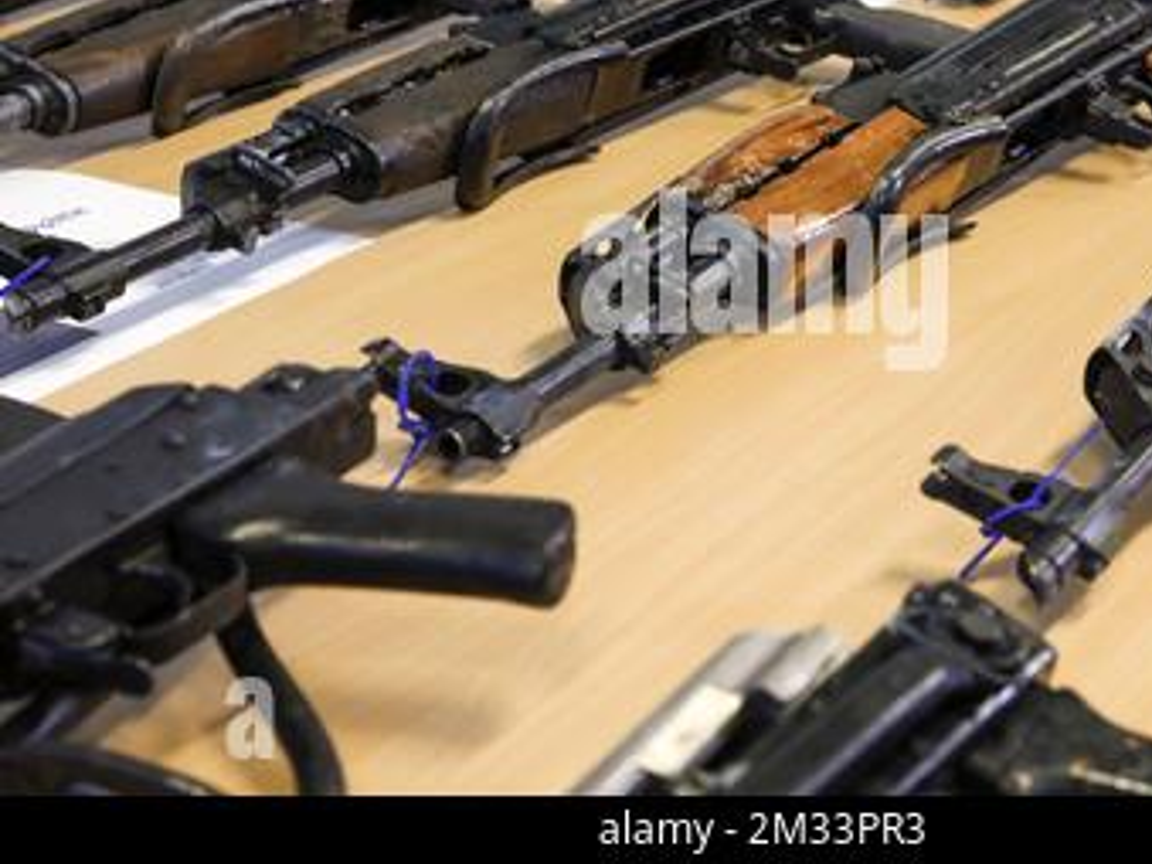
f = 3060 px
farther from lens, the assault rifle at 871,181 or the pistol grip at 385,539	the assault rifle
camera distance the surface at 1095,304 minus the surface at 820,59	-184 millimeters
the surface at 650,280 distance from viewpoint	1128 millimeters
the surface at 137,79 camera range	1302 millimeters
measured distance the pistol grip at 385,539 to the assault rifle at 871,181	313 millimeters
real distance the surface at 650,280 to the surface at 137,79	298 millimeters
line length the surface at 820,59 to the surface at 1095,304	239 millimeters
